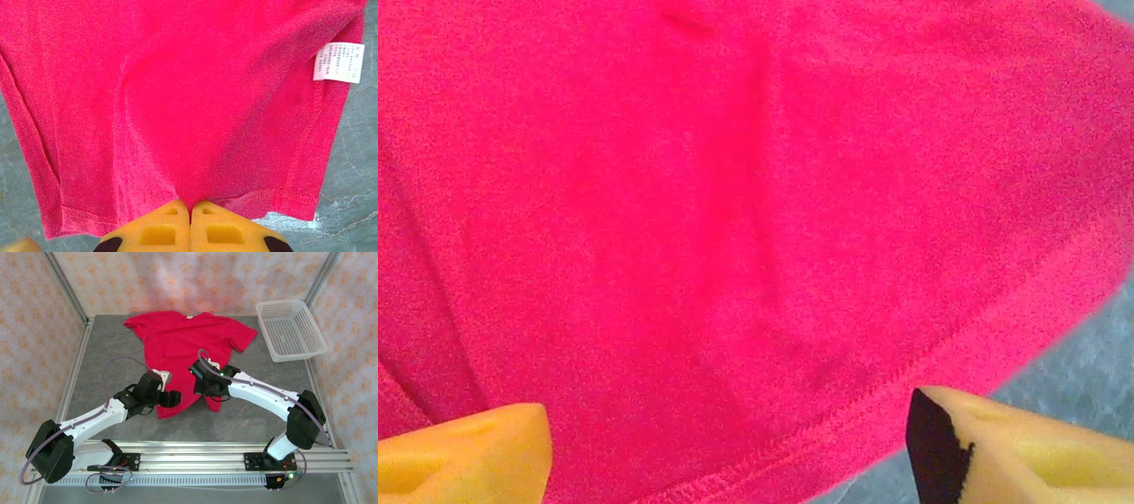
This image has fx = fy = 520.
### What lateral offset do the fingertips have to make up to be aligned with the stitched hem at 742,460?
Right by 0.5 cm

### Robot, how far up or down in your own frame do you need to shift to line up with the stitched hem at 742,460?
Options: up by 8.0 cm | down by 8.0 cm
down by 8.0 cm

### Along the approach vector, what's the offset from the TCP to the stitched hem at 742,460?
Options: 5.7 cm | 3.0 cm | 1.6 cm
5.7 cm

